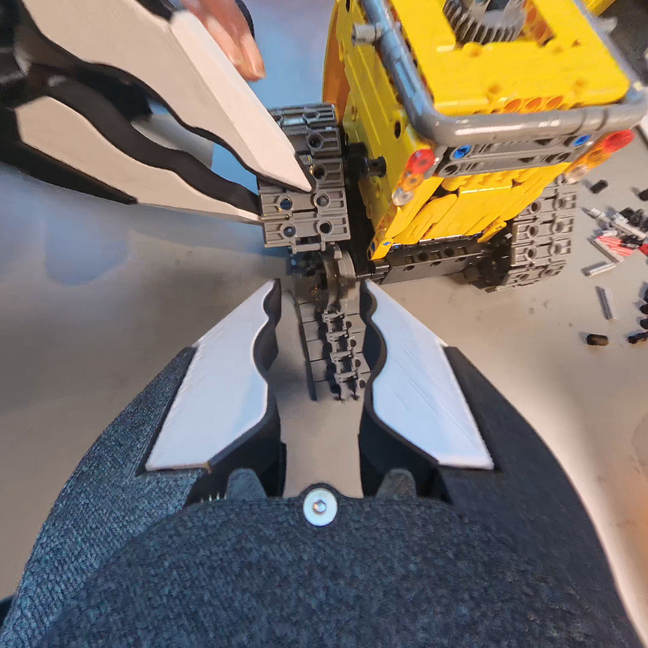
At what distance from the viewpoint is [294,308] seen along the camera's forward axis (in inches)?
7.36

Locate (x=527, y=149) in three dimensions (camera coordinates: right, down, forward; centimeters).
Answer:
(6.9, -6.0, 10.1)

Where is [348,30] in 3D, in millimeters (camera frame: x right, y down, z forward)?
(10, -119, 117)

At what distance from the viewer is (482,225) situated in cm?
15.0

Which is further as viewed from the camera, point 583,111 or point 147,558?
point 583,111

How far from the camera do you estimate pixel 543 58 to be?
9.7 cm

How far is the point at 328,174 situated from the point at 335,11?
2.74 inches

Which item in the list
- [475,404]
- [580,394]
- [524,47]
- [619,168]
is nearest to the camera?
[475,404]

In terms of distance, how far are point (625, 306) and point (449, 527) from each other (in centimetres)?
25.3

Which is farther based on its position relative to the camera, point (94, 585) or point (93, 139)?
point (93, 139)

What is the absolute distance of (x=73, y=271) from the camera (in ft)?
0.587

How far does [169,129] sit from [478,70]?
0.702ft

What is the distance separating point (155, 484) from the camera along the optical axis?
0.195ft

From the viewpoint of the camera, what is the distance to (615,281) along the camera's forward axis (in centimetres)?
21.6

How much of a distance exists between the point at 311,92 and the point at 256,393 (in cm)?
26.5

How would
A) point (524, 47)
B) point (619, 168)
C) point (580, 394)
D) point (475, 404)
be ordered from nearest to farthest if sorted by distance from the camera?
point (475, 404), point (524, 47), point (580, 394), point (619, 168)

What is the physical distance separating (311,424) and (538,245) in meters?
0.159

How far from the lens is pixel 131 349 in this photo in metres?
0.170

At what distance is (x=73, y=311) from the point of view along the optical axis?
0.172 metres

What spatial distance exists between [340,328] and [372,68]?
118 millimetres

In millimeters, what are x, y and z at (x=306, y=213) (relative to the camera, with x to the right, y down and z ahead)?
(-8, -49, 130)

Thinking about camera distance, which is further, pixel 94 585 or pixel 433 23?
pixel 433 23

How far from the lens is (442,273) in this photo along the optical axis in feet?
0.634
